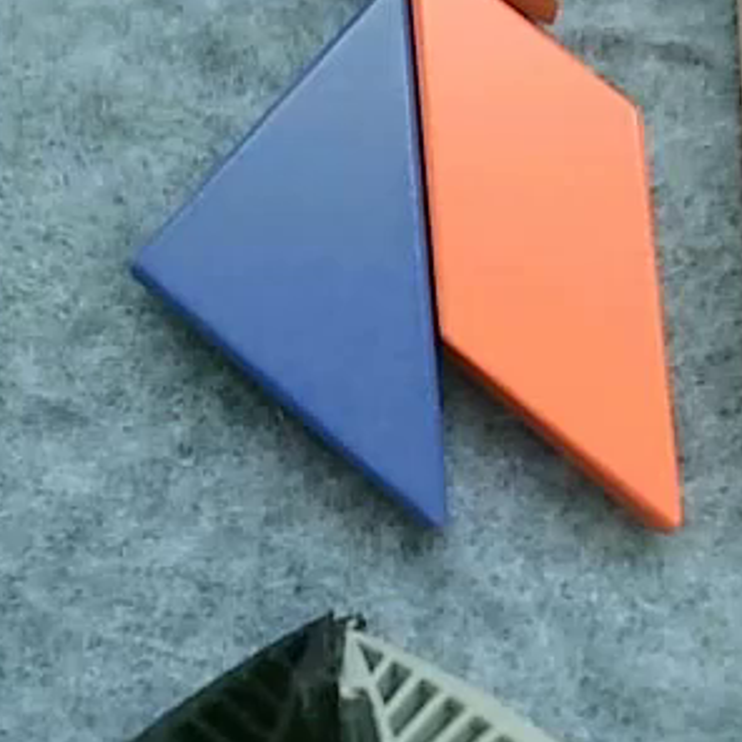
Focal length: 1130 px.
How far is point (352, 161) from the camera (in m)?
0.129
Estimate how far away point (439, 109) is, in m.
0.128
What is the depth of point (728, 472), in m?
0.133
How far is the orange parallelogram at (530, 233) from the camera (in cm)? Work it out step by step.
Actual span ≈ 2.5 cm
Opposite edges: (433, 243), (652, 222)
Span in pixels = √((652 − 433)² + (243 − 222)²) = 220 px
Distance from the camera = focal length × actual span ÷ span in pixels = 1130 × 2.5 ÷ 220 = 12.8 cm
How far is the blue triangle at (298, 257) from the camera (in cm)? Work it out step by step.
Actual span ≈ 3.3 cm
Opposite edges: (134, 270), (426, 247)
Span in pixels = √((426 − 134)² + (270 − 247)²) = 293 px
Distance from the camera = focal length × actual span ÷ span in pixels = 1130 × 3.3 ÷ 293 = 12.7 cm
